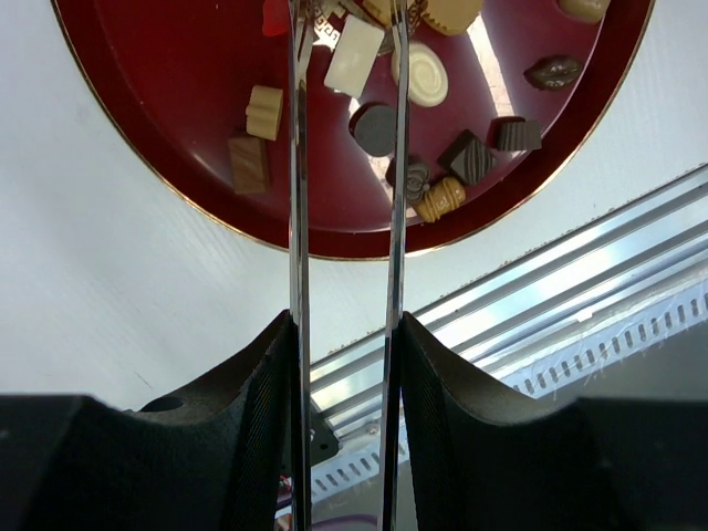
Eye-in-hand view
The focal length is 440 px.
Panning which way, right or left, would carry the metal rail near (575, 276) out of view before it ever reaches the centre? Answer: left
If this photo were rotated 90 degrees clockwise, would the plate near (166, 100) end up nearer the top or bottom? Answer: top
